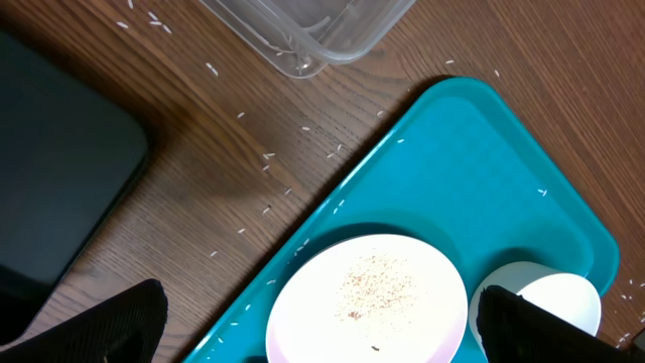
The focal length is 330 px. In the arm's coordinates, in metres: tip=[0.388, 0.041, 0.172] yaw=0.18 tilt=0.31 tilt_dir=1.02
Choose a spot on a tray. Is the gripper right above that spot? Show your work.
Tray: at (458, 185)
Going straight down, the gripper lands at: (275, 176)
Offset right in the picture ≈ 0.162 m
Offset up in the picture ≈ -0.012 m
Picture right, in the arm's axes = (cos(yaw), sin(yaw)) = (cos(0.18), sin(0.18)) = (0.984, 0.179)
Picture up, in the arm's axes = (-sin(yaw), cos(yaw)) = (-0.179, 0.984)
Move = offset right × picture right + offset up × picture up = 0.162 × (0.984, 0.179) + (-0.012) × (-0.179, 0.984) = (0.162, 0.017) m
Target = tip + move = (0.388, 0.041) + (0.162, 0.017) = (0.550, 0.058) m
Distance to move = √(0.162² + 0.017²) = 0.163 m
Lined up (within 0.02 m)? 0.163 ≥ 0.02, so no
